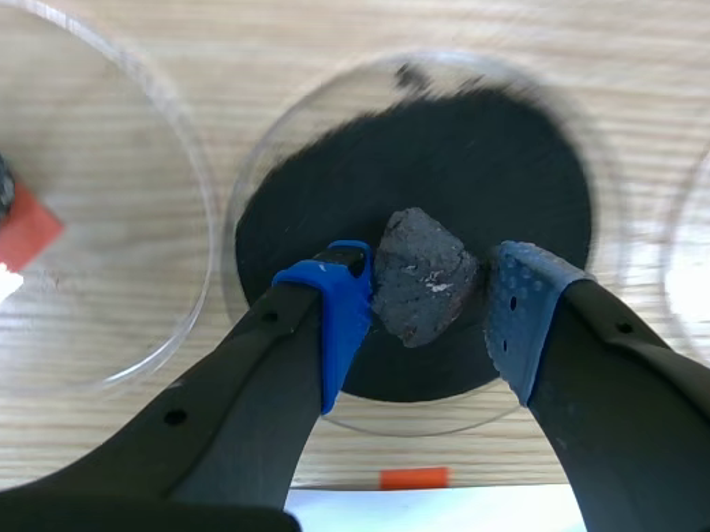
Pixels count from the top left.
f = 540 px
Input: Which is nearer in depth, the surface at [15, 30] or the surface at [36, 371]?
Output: surface at [15, 30]
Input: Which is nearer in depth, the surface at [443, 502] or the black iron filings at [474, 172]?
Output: black iron filings at [474, 172]
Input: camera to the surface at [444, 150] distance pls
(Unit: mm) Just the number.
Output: 123
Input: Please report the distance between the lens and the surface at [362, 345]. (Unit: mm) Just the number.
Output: 138
